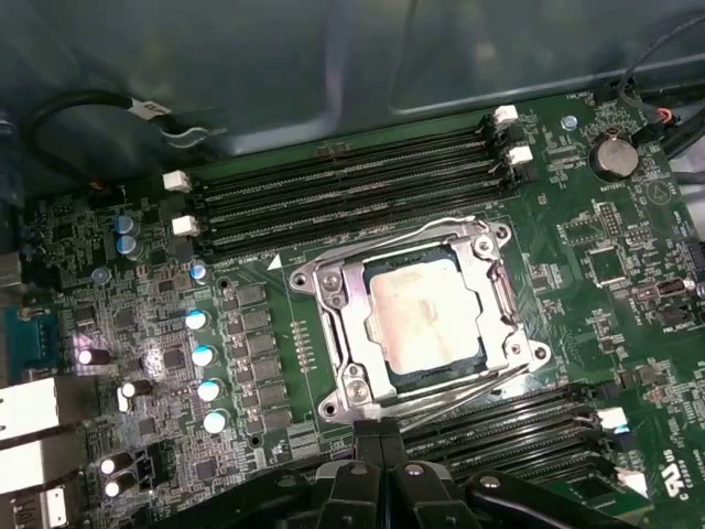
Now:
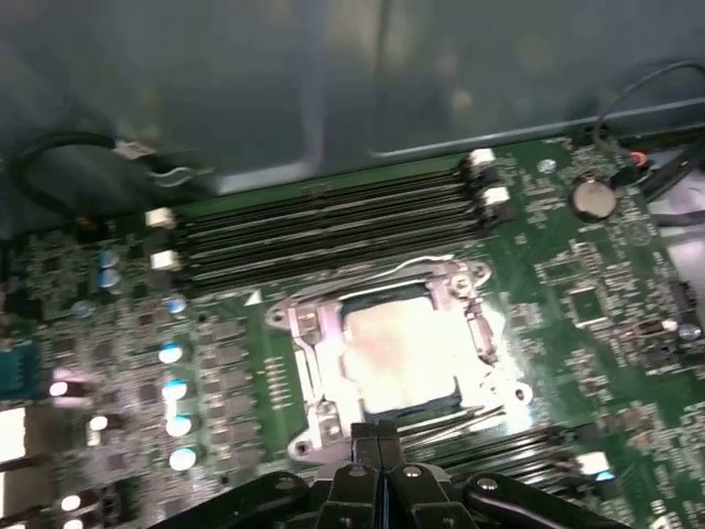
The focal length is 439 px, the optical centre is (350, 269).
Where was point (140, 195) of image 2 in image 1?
[154, 158]
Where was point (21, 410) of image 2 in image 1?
[50, 381]
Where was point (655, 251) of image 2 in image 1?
[675, 211]
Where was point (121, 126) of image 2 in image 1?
[133, 83]
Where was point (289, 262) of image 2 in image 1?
[309, 226]
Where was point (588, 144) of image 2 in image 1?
[612, 100]
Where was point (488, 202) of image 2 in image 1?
[512, 161]
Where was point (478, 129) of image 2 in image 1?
[501, 84]
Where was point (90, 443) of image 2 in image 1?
[121, 409]
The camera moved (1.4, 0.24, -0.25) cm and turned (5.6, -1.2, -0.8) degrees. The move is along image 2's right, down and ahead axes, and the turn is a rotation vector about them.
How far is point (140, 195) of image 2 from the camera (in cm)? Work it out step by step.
In image 1: (154, 158)
Lens distortion: small
Corrected for the turn = (154, 158) rotated by (-5.6, 1.2, 0.8) degrees = (170, 201)
Shift in x = 170 - 140 = 30 px
Pixels from centre = 170 - 350 = -180 px
Depth = (focal length · move right - pixels from centre · move ahead) / shift = (439 · 1.4 - (-180) · (-0.25)) / 30 = (614.6 - 45) / 30 = 569.6 / 30 = 19.0 cm
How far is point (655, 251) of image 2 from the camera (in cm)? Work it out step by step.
In image 1: (675, 211)
Lens distortion: small
Corrected for the turn = (675, 211) rotated by (-5.6, 1.2, 0.8) degrees = (687, 258)
Shift in x = 687 - 655 = 32 px
Pixels from centre = 687 - 350 = 337 px
Depth = (focal length · move right - pixels from centre · move ahead) / shift = (439 · 1.4 - 337 · (-0.25)) / 32 = (614.6 - (-84.25)) / 32 = 698.85 / 32 = 21.8 cm
